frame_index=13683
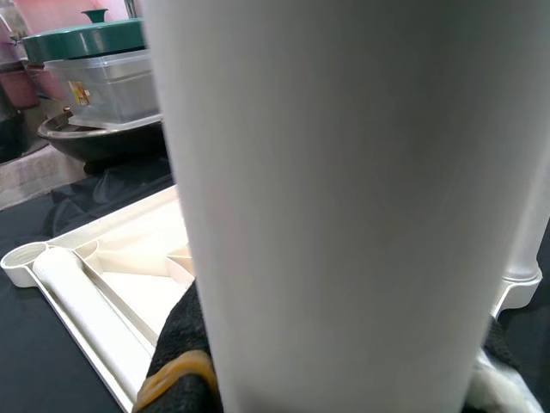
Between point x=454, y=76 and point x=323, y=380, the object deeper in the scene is point x=323, y=380.
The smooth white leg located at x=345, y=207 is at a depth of 0.047 meters.
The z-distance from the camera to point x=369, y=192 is 0.046 meters.
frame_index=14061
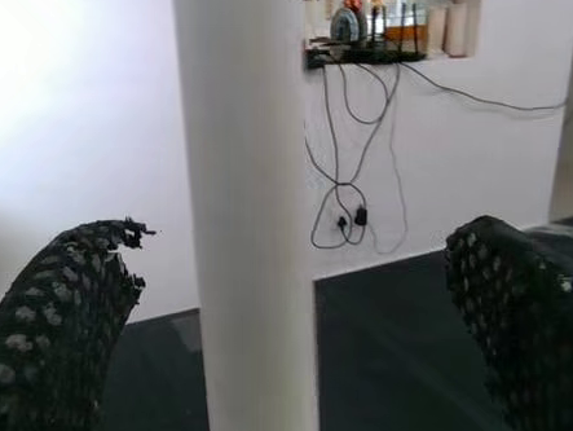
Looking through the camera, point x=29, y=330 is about 0.061 meters away.
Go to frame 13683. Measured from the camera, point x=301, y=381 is 0.061 meters away.
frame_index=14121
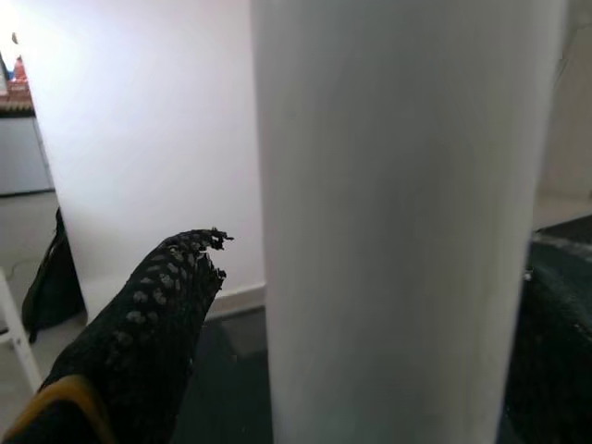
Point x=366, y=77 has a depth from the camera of 0.039 meters.
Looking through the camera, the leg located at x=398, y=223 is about 0.042 meters away.
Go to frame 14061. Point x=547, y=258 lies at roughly 0.079 meters from the camera.
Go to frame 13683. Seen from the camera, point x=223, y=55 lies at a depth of 0.044 meters.
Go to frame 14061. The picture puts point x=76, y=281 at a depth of 0.073 meters.
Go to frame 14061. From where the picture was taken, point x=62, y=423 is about 0.063 meters away.
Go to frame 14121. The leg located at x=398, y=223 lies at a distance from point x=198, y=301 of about 0.052 meters.
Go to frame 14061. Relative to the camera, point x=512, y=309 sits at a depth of 0.080 meters.
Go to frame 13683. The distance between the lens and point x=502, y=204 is 0.048 meters.
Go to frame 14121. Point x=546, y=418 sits 0.065 meters from the camera.
